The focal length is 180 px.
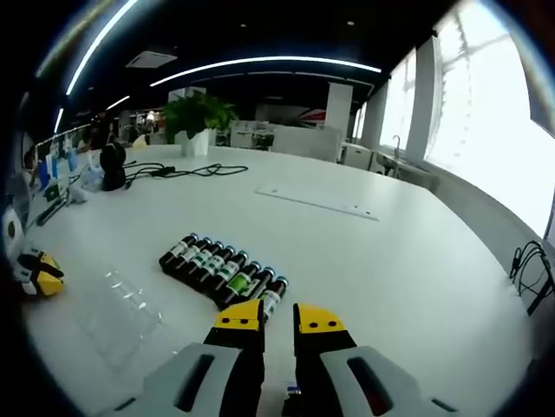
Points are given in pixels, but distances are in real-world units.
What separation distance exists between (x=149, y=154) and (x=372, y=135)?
5.16m

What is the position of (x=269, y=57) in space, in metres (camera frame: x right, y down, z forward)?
(-0.381, -3.778, 3.236)

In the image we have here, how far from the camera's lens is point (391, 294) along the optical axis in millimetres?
191

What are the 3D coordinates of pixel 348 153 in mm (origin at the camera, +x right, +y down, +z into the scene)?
(1064, -1017, 2841)

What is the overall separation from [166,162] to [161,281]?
673 millimetres

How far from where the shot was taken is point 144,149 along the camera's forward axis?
0.98m

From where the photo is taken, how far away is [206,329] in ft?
0.44

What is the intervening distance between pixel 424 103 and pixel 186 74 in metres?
6.33

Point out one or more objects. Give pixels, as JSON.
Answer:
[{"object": "clear plastic box", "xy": [117, 304]}]

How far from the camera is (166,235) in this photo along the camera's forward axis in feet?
0.81

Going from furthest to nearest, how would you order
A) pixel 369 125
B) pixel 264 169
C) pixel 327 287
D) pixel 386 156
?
pixel 369 125, pixel 386 156, pixel 264 169, pixel 327 287

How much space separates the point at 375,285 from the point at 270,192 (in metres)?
0.32

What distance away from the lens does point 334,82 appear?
4448 millimetres

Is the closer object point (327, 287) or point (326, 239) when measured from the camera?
point (327, 287)

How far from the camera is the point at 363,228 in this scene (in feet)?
1.11

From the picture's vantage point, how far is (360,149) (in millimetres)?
2684

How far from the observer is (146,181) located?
17.51 inches

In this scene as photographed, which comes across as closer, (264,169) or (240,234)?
(240,234)
